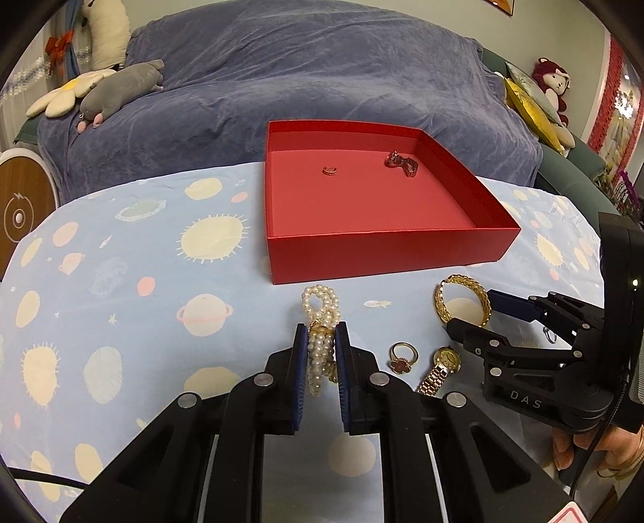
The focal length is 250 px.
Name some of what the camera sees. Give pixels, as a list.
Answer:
- pearl bracelet (321,354)

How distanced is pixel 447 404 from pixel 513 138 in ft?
4.026

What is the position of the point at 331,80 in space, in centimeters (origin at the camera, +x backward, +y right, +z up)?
(-72.1, 3.0, 69.6)

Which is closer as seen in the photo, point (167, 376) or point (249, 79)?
point (167, 376)

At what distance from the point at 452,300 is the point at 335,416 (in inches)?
5.40

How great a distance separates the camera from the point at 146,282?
0.585 feet

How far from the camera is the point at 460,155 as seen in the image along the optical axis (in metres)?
0.755

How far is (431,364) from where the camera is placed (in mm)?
159

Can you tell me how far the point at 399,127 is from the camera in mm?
328

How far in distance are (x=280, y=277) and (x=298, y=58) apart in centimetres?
107.4

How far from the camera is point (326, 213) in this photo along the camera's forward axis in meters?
0.250

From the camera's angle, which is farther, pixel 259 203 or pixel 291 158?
pixel 291 158

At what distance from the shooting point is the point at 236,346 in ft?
0.514

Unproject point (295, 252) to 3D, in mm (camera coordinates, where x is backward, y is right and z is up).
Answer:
(-165, -19, 12)

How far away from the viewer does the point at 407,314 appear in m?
0.185

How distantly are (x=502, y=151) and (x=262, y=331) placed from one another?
44.37 inches

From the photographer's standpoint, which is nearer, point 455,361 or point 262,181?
point 455,361

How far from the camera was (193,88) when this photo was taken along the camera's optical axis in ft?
2.169
